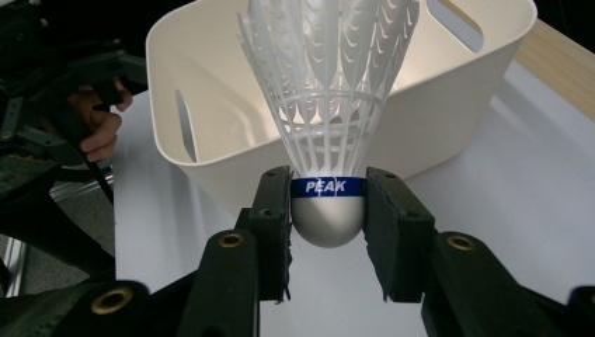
what's the real distance the surface at (350, 176) to the surface at (286, 20)
A: 4.7 cm
B: 2.5 cm
A
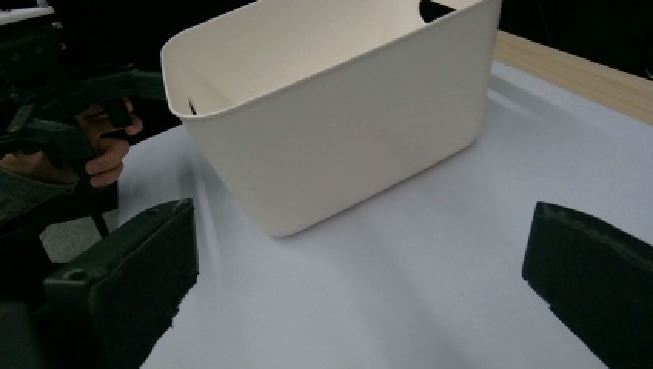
what's the real distance the surface at (125, 68) to the surface at (325, 137)
A: 10.5 cm
B: 21.8 cm
C: 45.2 cm
B
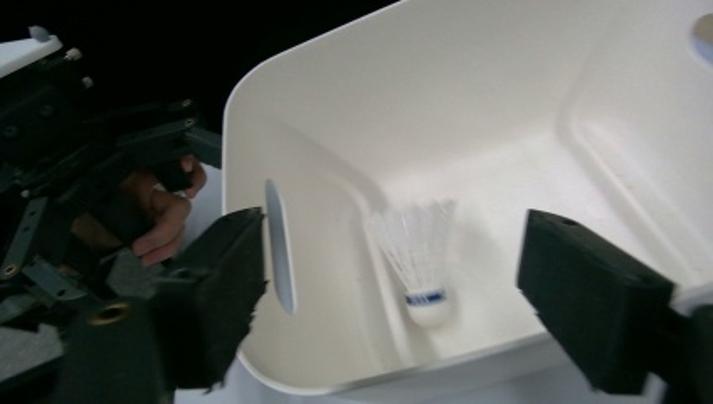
what's the real distance the surface at (256, 81) to the surface at (46, 293)
A: 14.2 cm
B: 7.4 cm
C: 27.6 cm
A
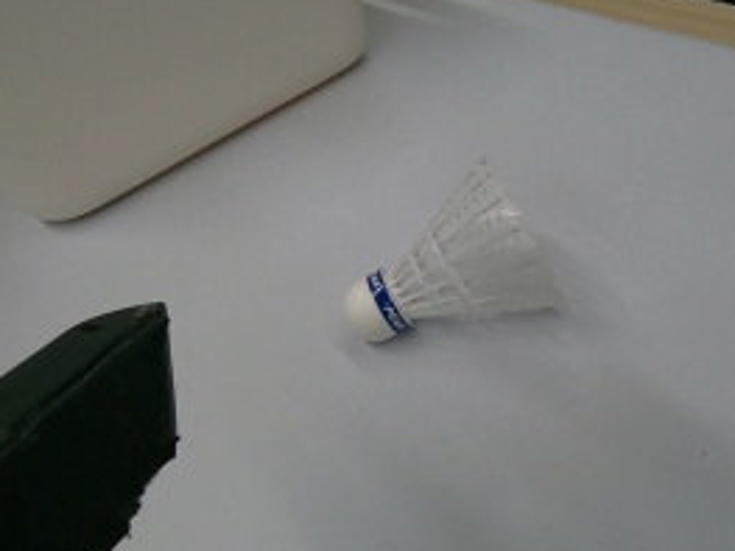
what's the real distance the surface at (540, 118) to the surface at (311, 241)
A: 47.3 cm
B: 7.8 cm
C: 26.0 cm
D: 14.2 cm
D
